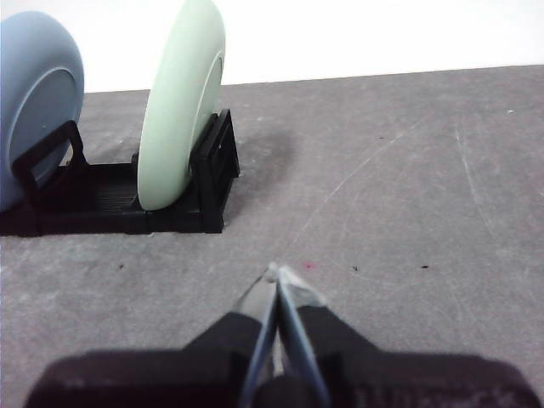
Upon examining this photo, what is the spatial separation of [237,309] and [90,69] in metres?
0.803

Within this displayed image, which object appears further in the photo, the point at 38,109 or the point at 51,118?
the point at 51,118

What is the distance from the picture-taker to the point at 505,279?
0.279m

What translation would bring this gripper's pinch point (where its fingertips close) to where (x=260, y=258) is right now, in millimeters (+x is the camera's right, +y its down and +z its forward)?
(-15, 21, 186)

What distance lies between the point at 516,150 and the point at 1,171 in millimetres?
517

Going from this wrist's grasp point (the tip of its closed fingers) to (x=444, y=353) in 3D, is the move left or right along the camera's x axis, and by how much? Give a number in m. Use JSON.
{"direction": "right", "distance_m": 0.101}

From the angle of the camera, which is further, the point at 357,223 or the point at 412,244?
the point at 357,223

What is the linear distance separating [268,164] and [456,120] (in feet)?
0.882

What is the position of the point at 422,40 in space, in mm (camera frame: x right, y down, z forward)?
(255, -291, 687)

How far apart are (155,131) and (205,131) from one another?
87mm

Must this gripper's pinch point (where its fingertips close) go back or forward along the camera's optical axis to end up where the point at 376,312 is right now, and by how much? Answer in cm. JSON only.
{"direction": "forward", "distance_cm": 13.0}

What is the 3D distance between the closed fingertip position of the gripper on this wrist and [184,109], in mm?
181

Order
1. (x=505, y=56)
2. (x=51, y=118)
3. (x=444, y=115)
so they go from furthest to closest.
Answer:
(x=505, y=56) > (x=444, y=115) > (x=51, y=118)

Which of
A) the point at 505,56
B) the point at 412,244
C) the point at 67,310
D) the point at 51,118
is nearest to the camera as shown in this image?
the point at 67,310

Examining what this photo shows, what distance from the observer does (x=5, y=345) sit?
0.265 metres

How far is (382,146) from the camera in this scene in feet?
1.551

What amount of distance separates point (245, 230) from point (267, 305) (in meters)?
0.256

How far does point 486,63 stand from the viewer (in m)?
0.700

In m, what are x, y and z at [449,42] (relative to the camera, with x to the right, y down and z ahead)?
(0.304, -0.286, 0.687)

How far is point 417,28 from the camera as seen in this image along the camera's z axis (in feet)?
2.222

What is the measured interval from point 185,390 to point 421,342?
22.4 centimetres

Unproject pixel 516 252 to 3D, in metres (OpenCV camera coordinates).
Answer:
(0.185, 0.038, 0.301)

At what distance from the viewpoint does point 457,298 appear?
0.268 meters

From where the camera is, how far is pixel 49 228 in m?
0.369

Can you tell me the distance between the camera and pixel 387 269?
298mm

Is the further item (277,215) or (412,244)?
(277,215)

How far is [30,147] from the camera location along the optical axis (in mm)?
357
